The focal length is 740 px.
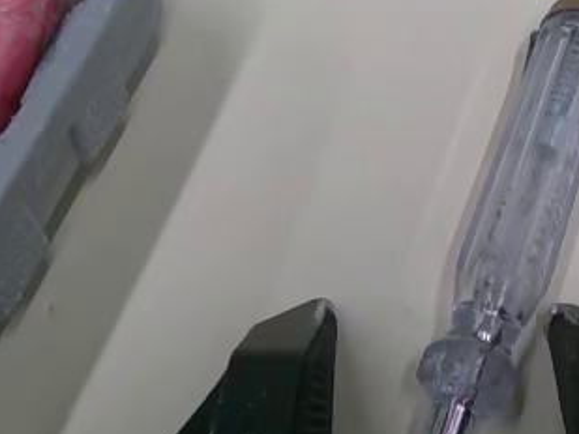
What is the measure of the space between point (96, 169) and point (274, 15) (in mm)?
41

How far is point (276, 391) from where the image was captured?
0.237 feet

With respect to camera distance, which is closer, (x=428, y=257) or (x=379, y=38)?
(x=428, y=257)

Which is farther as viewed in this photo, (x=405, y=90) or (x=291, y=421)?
(x=405, y=90)

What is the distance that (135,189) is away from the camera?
0.115 metres

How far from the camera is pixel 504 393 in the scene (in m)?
0.094

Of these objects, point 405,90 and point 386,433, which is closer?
point 386,433

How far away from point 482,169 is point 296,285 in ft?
0.114

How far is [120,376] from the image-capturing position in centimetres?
10.1

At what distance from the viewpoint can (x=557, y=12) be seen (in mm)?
120

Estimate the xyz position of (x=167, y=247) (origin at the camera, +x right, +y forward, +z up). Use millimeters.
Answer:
(-17, 110, -5)

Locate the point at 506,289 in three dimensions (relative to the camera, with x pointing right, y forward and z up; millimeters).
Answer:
(30, 98, -10)

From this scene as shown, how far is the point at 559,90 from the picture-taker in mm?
110

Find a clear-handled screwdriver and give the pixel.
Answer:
[527, 217]

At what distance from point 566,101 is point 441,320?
0.130 feet

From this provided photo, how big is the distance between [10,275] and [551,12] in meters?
0.094

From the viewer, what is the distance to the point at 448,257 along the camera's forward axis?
0.106 meters

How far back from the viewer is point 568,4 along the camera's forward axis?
0.395ft
